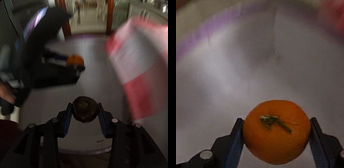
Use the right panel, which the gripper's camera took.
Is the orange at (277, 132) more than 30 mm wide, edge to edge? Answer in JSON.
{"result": true}
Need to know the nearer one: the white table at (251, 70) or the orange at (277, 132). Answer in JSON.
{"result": "orange"}
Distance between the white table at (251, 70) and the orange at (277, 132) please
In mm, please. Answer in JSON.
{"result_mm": 170}
